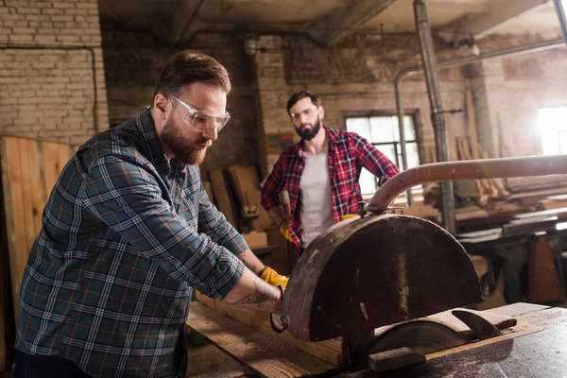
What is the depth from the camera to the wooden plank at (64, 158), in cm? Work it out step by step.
Edges: (58, 143), (58, 174)
True span parallel to the image plane ≈ 34.4 cm
Span in pixels = 174 − 143 = 31 px
Focal length ≈ 480 px
Distance = focal length × true span ÷ span in pixels = 480 × 34.4 ÷ 31 = 532.6 cm
